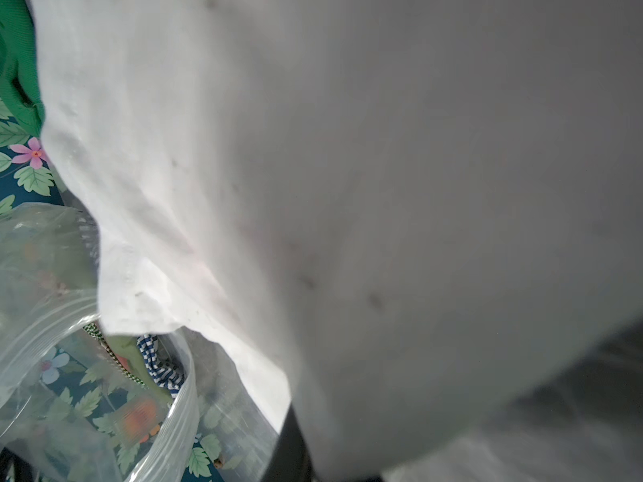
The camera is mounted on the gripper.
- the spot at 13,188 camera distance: 46 cm
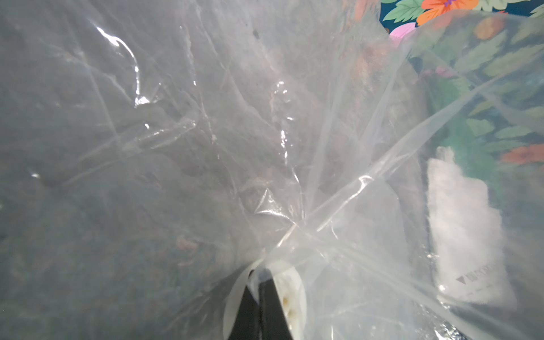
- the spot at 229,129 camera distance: 12 cm
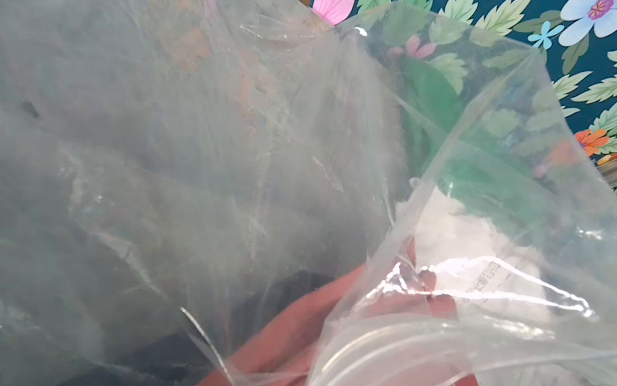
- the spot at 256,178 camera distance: 26 cm
